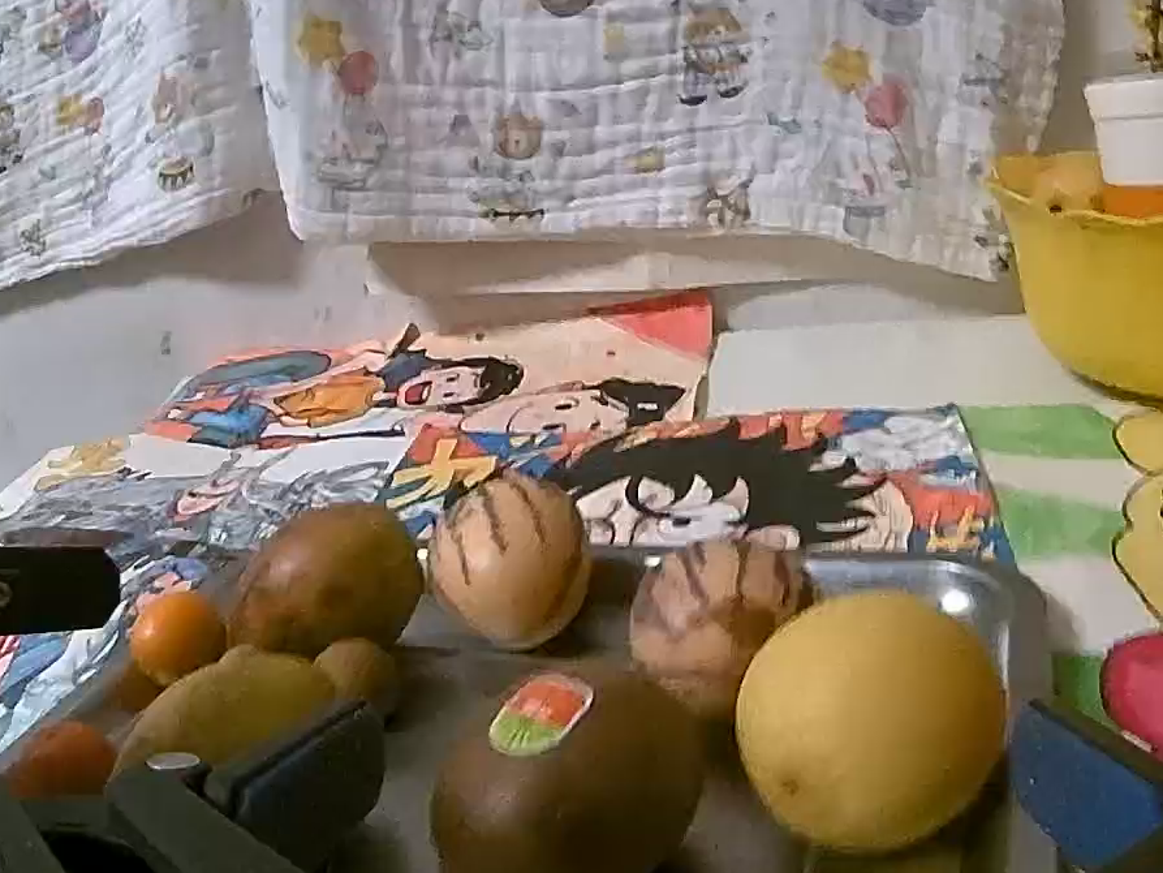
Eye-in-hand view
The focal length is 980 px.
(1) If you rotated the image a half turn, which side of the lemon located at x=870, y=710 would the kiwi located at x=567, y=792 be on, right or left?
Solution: right
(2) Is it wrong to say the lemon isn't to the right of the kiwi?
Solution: yes
